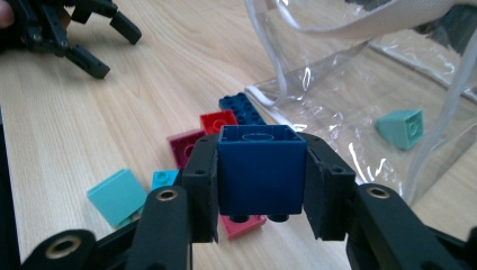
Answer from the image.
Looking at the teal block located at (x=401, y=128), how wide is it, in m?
Probably around 0.047 metres.

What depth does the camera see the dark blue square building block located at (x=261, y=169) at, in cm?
Looks like 8.7 centimetres.

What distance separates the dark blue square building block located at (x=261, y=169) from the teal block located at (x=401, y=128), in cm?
23.2 centimetres

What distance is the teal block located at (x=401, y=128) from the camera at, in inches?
The teal block located at (x=401, y=128) sits about 10.0 inches away.

